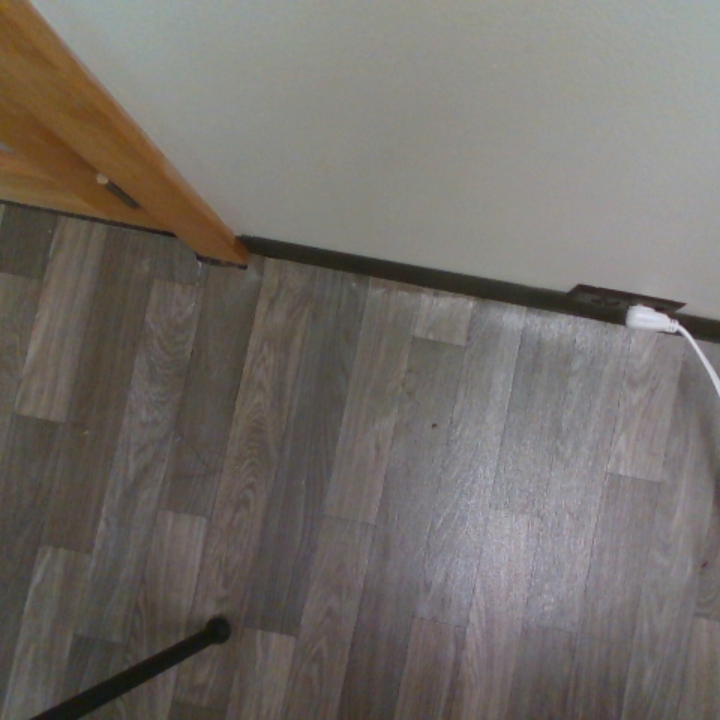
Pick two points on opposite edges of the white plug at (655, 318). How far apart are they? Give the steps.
Actual size: about 5.8 cm
Edges: (627, 315), (677, 321)
Size in the image = sqrt((677 - 627)^2 + (321 - 315)^2) = 50 px
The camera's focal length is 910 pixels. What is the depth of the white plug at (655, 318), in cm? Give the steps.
Depth = focal length * actual size / size in the image = 910 * 5.8 / 50 = 105.6 cm
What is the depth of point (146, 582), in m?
1.13
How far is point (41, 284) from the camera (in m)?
1.16
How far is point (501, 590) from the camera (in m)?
1.11
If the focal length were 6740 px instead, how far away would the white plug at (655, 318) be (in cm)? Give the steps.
Depth = focal length * actual size / size in the image = 6740 * 5.8 / 50 = 781.8 cm
